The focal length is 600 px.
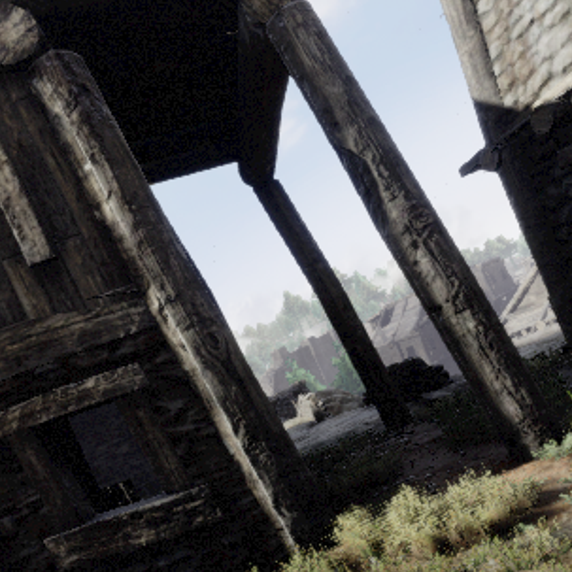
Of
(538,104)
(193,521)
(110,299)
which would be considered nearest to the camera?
(193,521)

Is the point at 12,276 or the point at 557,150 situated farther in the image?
the point at 557,150

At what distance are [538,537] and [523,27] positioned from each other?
657cm

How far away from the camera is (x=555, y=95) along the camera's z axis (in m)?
7.63

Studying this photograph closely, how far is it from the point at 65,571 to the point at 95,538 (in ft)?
1.27

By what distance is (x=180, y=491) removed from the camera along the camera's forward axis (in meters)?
4.77

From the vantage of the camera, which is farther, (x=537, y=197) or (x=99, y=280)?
(x=537, y=197)

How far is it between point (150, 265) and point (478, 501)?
3.05 m

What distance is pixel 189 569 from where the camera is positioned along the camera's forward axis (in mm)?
4533

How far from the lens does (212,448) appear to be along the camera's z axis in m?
4.76

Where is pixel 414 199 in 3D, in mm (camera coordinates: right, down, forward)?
(994, -632, 5146)

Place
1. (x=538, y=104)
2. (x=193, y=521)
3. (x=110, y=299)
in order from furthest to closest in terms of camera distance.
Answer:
(x=538, y=104) → (x=110, y=299) → (x=193, y=521)

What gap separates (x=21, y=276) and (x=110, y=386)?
1213mm

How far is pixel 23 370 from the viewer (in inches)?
188

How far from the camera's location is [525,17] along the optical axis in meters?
7.93

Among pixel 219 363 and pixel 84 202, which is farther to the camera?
pixel 84 202

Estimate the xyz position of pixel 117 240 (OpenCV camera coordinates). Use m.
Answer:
(-1.40, -0.34, 5.01)

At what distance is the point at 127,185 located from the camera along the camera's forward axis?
5.06 metres

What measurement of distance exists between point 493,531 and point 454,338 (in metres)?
1.76

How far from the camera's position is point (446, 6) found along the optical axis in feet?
28.8

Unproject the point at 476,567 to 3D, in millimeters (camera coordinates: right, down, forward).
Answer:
(1078, 1611, 3308)

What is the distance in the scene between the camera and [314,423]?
1571 cm

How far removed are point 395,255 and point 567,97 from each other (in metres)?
3.73
